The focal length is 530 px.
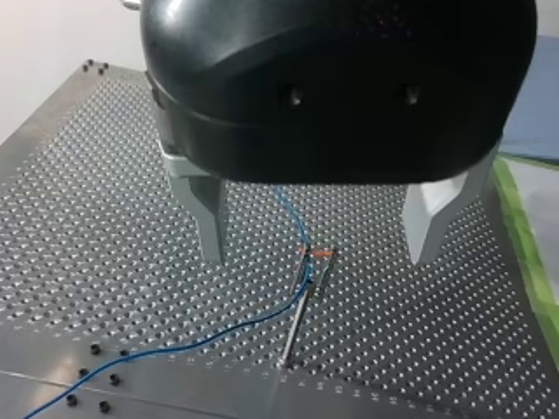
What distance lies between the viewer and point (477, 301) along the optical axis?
0.718 meters

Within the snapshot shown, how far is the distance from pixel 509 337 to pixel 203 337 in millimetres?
386

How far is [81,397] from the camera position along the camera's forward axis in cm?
49.8

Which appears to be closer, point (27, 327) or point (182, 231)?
point (27, 327)

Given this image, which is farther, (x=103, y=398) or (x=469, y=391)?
(x=469, y=391)

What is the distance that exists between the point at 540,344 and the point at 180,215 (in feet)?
1.646

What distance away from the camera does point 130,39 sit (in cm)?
150.7

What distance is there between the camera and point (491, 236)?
0.849m

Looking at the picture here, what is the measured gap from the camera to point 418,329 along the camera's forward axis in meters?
0.655

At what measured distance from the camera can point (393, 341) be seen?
2.066 feet

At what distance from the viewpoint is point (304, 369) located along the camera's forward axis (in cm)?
57.4

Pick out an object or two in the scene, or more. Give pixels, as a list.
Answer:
- clip post (304, 297)
- blue cable (187, 346)

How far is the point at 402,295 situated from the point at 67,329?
1.346 ft

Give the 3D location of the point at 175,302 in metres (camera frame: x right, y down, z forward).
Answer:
(-0.121, 0.109, 0.613)

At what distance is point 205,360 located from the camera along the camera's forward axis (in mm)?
558

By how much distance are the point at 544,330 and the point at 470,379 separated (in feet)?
0.529

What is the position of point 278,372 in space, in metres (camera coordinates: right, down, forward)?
(-0.001, 0.175, 0.563)

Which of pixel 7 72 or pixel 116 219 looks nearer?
pixel 116 219
